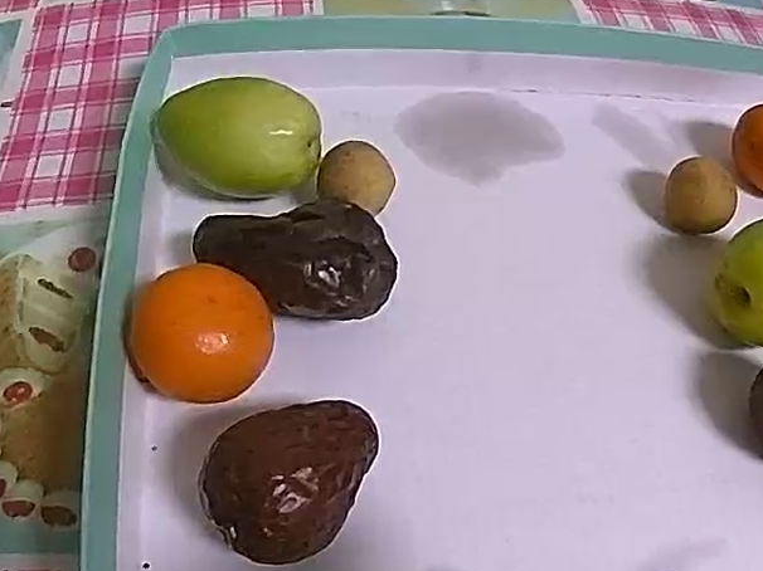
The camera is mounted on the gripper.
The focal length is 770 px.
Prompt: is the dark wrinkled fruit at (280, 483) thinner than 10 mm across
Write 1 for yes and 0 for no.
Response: 0

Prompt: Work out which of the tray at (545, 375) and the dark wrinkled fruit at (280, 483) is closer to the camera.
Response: The dark wrinkled fruit.

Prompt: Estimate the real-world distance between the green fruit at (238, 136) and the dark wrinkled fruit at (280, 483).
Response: 109 mm.

